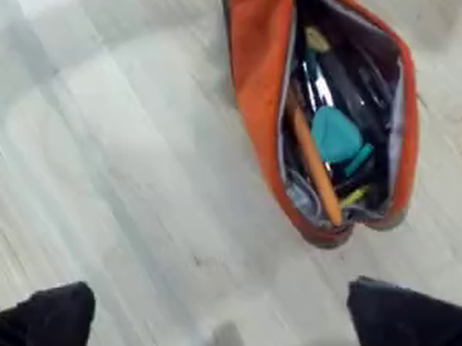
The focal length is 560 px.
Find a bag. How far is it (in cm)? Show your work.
Pixel: (322, 62)
Edges: (244, 120), (414, 101)
Apparent span = √((414 - 244)² + (120 - 101)²) = 171 px
Actual span ≈ 11.4 cm
Depth = focal length × actual span / apparent span = 560 × 11.4 / 171 = 37.3 cm
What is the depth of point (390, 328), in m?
0.150
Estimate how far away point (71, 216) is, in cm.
46.6
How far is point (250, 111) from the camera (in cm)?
39.0
